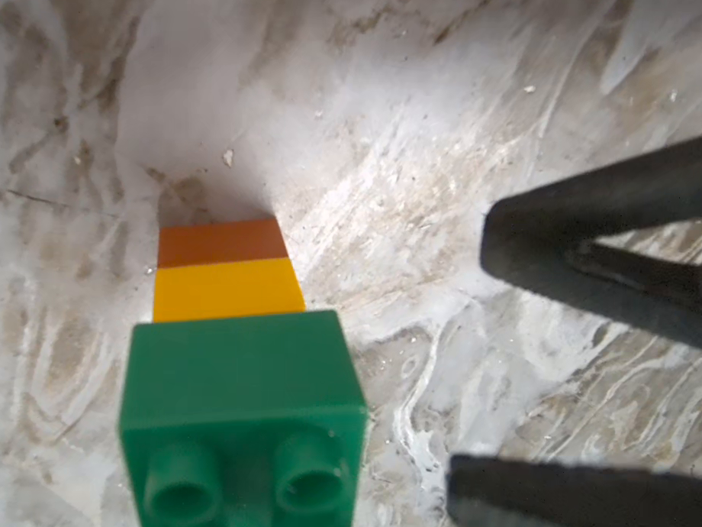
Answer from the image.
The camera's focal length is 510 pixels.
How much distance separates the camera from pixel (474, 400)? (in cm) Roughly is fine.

19 cm

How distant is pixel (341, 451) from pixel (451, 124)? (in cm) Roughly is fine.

9 cm

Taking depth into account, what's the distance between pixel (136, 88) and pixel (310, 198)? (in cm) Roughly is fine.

5 cm

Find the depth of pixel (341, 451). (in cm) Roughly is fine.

7 cm

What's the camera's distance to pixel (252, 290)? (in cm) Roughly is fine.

11 cm

